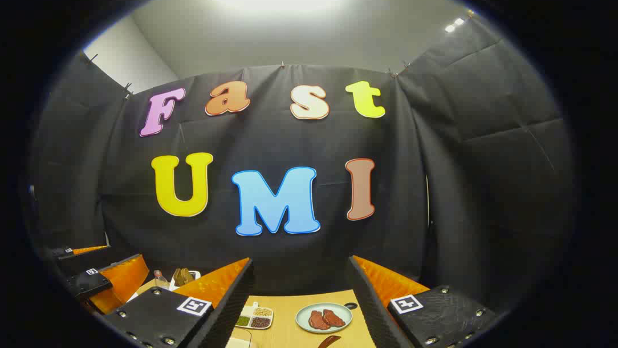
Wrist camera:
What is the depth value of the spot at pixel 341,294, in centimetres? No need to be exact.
The depth is 62 cm.

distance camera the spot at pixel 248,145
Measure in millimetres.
That's 757 mm.

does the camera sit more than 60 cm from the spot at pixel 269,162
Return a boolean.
True

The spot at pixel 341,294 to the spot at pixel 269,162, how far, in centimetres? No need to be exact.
Best guess: 72 cm.

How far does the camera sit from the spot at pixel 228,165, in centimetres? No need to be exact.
About 73 cm from the camera.

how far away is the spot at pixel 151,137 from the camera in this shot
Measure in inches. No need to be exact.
About 25 in.

